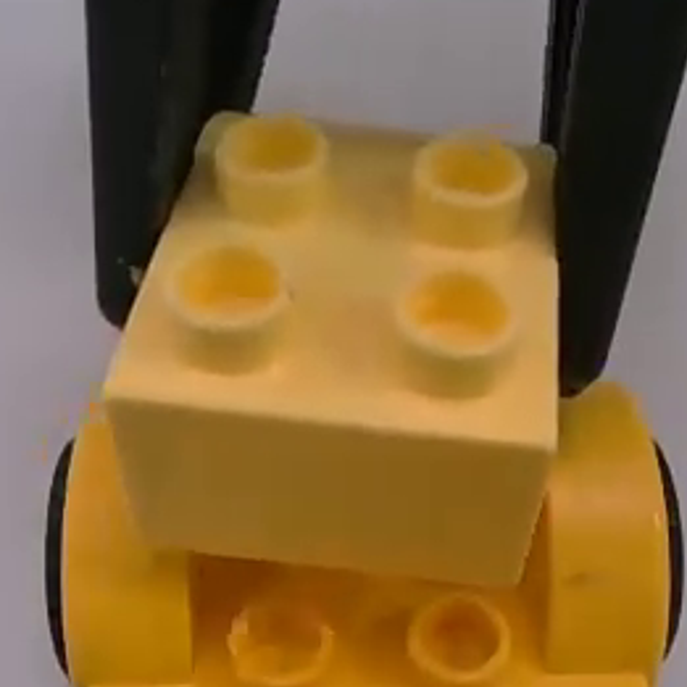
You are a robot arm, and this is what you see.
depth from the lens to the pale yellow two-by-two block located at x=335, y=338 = 7.8cm
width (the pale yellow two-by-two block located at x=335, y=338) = 3.3cm
